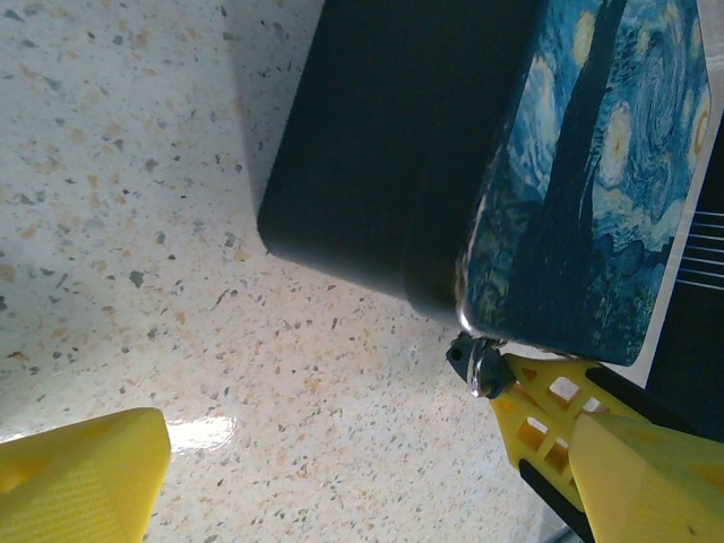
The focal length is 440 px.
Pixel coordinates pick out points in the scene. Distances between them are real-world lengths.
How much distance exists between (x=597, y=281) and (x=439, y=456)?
0.152 metres

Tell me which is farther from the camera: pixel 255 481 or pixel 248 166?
pixel 255 481

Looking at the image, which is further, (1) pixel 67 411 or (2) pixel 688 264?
(2) pixel 688 264

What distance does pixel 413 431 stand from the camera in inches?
8.60

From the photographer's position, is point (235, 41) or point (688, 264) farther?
point (688, 264)

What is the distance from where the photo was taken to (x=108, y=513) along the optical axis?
0.243 feet

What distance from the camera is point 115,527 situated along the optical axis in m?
0.076

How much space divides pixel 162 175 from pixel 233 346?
0.180 ft

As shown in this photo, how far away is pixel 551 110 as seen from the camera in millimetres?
91

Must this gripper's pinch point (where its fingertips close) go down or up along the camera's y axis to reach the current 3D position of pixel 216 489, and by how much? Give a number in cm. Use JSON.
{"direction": "down", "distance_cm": 3.7}

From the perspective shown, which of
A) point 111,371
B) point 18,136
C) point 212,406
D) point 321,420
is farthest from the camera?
point 321,420

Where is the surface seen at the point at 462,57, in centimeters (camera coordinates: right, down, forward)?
(2.0, -4.3, 8.8)

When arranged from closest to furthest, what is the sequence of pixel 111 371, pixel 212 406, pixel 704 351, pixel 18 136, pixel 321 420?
pixel 18 136, pixel 111 371, pixel 212 406, pixel 321 420, pixel 704 351

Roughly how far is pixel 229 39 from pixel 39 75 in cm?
4.6

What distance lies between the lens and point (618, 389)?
15.1cm

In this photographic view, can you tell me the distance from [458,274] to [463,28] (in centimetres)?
5.1

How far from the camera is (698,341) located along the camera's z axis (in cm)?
65.5

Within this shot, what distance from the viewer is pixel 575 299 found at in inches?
4.77

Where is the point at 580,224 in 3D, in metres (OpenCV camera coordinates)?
(0.057, -0.012, 0.114)

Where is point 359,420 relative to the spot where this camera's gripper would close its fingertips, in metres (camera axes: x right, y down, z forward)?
(-0.002, 0.029, 0.093)

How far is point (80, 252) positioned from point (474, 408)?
0.224 m

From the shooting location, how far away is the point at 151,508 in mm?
88

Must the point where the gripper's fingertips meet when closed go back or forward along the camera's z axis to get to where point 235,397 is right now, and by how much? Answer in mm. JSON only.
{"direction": "forward", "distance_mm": 47}

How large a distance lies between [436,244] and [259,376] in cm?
8.8

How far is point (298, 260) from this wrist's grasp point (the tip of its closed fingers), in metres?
0.051

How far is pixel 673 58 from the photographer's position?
0.143 m

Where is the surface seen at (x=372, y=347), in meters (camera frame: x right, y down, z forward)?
(0.004, 0.032, 0.183)
